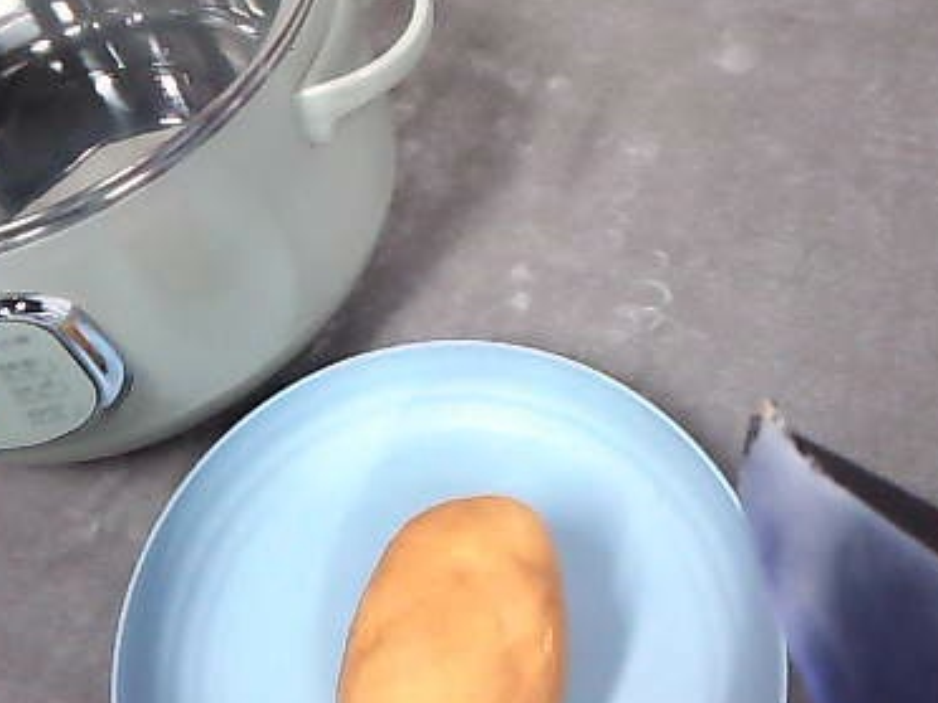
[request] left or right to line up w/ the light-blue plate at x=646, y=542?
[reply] right
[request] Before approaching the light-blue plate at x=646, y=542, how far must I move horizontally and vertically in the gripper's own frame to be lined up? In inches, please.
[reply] right 3.7; down 6.0
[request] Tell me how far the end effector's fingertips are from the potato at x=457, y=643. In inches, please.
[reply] 1.8
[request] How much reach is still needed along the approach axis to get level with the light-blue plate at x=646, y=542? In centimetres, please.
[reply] 18.4
